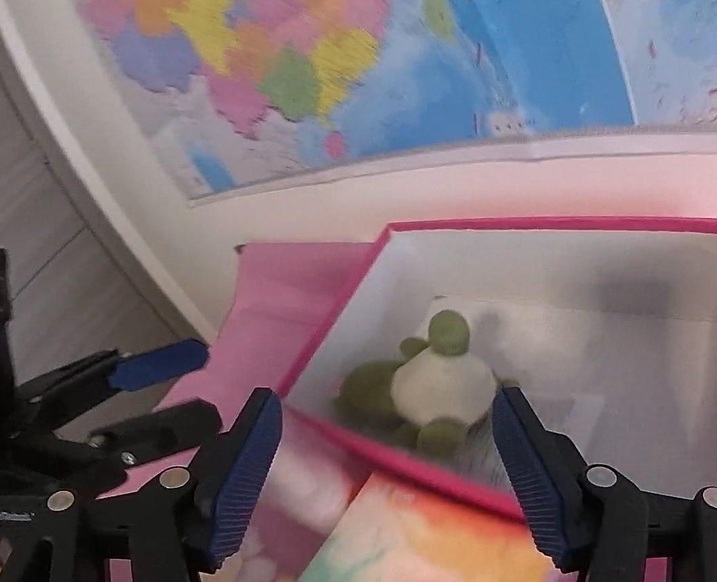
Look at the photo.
the point at [56, 92] camera range ... 952 mm
the green-and-white plush frog seen at [433, 387] depth from viewpoint ... 247 mm
the point at [134, 296] camera depth ... 1351 mm
Distance (the point at [134, 296], the point at [202, 162]) ... 962 mm
the point at [202, 162]-the point at [422, 388] closer to camera ... The point at [422, 388]
closest between the point at [677, 49] and the point at [431, 400] ... The point at [677, 49]
the point at [185, 352] z distance from camera ... 202 mm
dist the green-and-white plush frog seen at [433, 387] to the point at [422, 388] ... 9 mm
